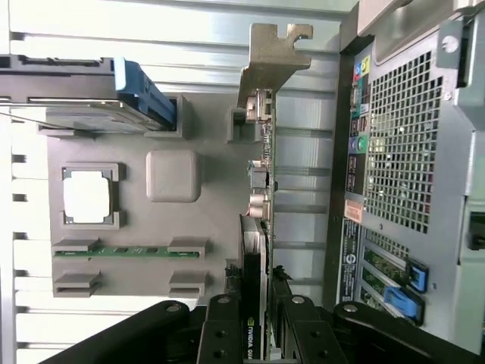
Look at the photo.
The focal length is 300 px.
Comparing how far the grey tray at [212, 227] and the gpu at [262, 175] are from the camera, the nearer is the gpu.
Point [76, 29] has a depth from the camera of 0.294 m.
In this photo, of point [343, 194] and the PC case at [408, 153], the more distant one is point [343, 194].
